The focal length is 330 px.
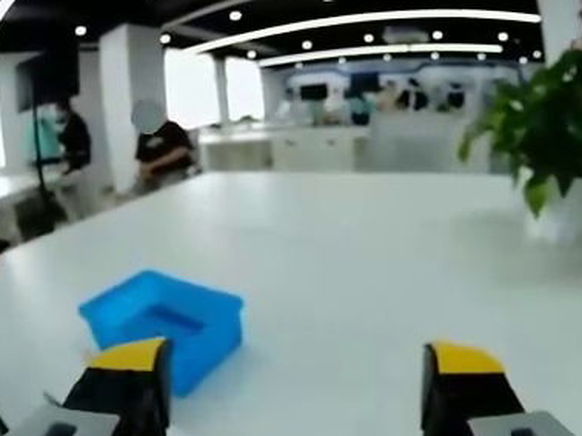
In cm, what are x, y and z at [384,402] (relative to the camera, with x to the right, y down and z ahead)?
(8.0, 16.4, 24.5)

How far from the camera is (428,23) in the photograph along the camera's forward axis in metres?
4.124

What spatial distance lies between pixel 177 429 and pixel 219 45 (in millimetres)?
5324

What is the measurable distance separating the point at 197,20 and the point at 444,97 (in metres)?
3.941

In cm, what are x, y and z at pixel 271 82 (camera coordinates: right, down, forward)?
(-32.9, -226.1, 512.0)

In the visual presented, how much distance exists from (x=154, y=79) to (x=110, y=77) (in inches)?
23.54

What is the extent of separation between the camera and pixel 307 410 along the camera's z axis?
248 millimetres

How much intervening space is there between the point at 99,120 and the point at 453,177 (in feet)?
14.155

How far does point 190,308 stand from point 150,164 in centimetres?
219.1

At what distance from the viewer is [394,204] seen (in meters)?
0.773

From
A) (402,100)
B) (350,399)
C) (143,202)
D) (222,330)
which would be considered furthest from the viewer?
(402,100)

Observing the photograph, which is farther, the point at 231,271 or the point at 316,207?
the point at 316,207

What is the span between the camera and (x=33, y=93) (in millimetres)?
1363

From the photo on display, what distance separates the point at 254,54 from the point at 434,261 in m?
5.288

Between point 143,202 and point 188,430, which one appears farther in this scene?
point 143,202

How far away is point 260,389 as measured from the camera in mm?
277

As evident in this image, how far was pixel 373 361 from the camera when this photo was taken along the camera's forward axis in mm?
300

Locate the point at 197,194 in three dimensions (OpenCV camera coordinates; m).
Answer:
(-0.302, -0.071, 1.026)

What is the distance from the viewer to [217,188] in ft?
3.529

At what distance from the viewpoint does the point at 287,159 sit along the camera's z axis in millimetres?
2877

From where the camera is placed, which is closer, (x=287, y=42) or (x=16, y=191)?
(x=16, y=191)

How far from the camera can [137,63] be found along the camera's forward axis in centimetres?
332.6

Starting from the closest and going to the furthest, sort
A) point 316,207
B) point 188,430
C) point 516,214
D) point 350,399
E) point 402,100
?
1. point 188,430
2. point 350,399
3. point 516,214
4. point 316,207
5. point 402,100
